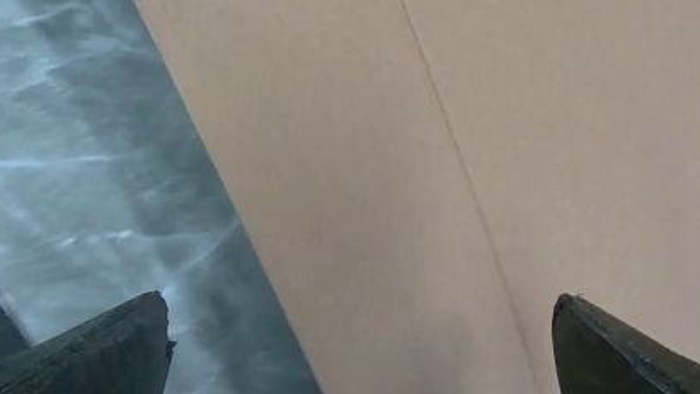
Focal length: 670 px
Input: Along the tool's pointing axis, how far past the tip is the cardboard at (496, 69) (mm)?
Output: 67 millimetres.
Input: How far across, left or right, is the cardboard at (496, 69) from the jaws (mm)?
Output: Right 35 millimetres.
